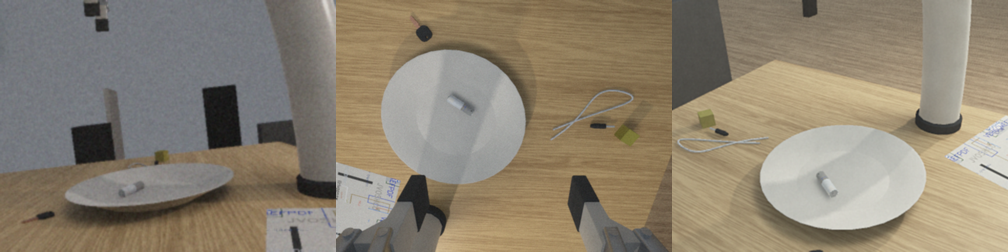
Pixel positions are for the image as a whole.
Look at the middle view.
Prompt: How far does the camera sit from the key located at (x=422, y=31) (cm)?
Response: I'd say 38.0 cm.

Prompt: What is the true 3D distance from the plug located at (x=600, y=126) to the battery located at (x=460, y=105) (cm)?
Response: 26.3 cm

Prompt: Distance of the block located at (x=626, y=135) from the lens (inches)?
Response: Approximately 17.0 in.

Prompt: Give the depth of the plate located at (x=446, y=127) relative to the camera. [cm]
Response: About 44.3 cm.

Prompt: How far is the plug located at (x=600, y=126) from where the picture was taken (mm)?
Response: The plug located at (x=600, y=126) sits about 442 mm away.

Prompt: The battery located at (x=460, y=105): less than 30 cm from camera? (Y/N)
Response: N

